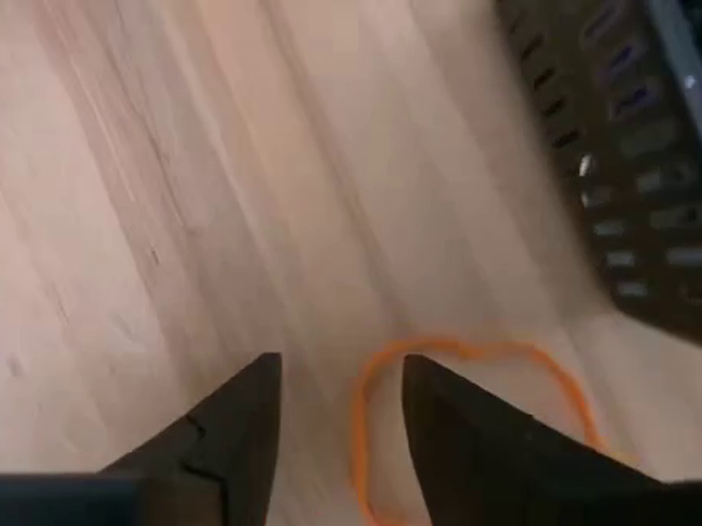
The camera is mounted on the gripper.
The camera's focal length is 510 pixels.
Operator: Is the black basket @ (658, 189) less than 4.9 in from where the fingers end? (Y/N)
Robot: Y
